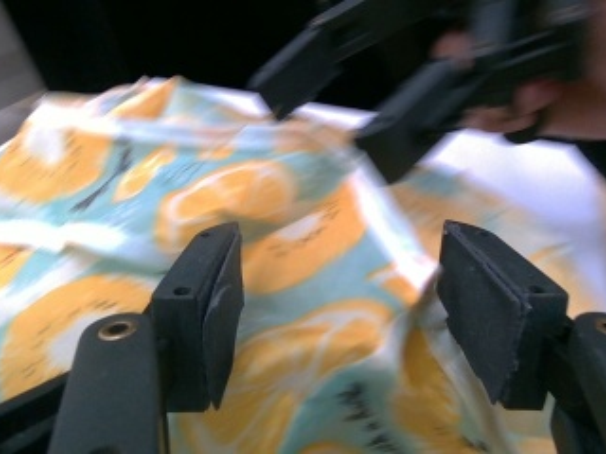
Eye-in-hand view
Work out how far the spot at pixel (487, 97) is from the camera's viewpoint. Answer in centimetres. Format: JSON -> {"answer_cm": 13.4}
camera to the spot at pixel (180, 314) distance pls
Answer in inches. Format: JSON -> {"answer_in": 2.8}
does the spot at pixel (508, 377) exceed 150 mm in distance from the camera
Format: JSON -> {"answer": false}
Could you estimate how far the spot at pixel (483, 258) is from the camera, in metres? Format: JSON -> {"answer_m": 0.087}
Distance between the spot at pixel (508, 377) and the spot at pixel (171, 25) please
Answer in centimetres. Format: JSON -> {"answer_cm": 141.7}
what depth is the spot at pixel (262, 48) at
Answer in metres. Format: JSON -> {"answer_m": 1.218}
